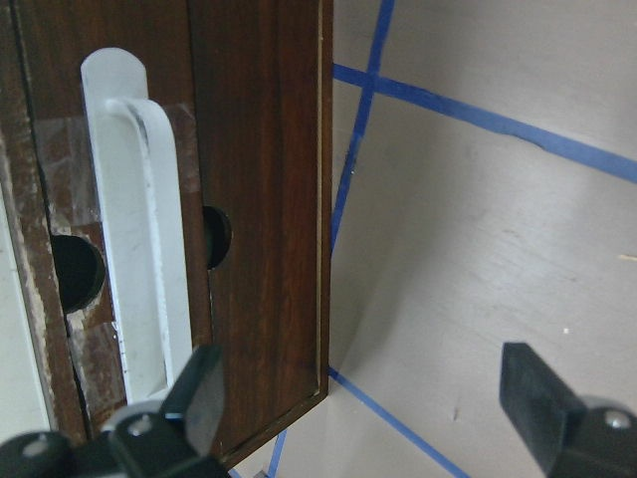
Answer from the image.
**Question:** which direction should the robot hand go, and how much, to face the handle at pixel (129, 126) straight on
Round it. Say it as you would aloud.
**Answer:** Left ten centimetres, up eight centimetres

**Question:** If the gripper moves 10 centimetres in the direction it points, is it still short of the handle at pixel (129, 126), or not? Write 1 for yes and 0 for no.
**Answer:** 0

